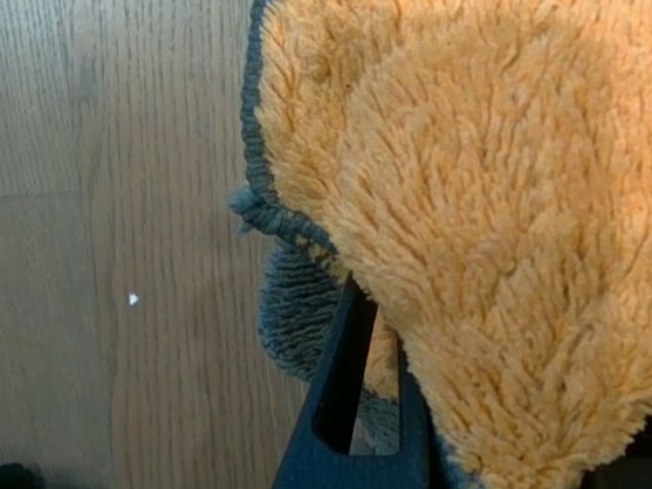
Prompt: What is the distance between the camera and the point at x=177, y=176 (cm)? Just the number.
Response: 57.7

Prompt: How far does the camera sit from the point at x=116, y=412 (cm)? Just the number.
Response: 60.1

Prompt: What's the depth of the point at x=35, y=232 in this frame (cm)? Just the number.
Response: 59.6

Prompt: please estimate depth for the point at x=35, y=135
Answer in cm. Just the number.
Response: 58.8

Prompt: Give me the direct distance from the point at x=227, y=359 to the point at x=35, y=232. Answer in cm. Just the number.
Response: 17.4

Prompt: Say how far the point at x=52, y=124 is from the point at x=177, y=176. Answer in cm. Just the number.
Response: 10.1

